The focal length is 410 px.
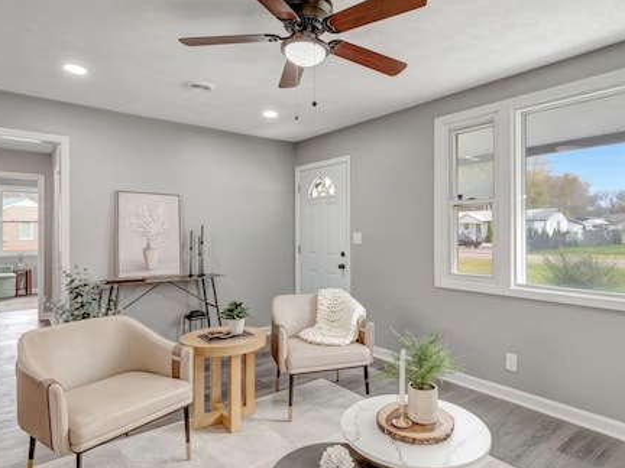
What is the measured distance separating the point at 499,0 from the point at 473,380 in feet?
9.00

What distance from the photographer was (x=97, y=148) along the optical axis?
4.00 metres

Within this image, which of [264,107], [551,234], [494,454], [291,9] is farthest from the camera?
[264,107]

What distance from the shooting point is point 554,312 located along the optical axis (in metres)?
2.81

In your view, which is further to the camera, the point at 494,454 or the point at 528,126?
the point at 528,126

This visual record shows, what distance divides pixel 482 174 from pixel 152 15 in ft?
8.76

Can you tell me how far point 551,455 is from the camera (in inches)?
90.0

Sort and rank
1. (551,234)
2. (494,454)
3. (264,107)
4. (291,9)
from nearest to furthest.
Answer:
1. (291,9)
2. (494,454)
3. (551,234)
4. (264,107)

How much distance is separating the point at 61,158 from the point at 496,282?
4015 mm

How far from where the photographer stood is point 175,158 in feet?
14.6

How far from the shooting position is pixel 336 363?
115 inches

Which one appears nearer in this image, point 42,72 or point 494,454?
point 494,454

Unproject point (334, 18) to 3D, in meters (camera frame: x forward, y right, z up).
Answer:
(1.80, 0.10, 0.96)

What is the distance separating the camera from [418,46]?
8.55 feet

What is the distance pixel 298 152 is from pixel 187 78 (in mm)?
2230

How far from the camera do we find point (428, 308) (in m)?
3.68

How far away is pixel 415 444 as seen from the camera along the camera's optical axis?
1.63m

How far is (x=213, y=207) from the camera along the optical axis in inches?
185

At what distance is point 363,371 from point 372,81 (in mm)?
2409

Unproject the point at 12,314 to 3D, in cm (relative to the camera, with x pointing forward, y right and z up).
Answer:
(645, -464, -125)

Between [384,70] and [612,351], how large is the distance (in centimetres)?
227

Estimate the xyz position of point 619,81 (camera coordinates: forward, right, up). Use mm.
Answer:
(2504, 1955, 967)

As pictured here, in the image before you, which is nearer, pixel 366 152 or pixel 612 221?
pixel 612 221
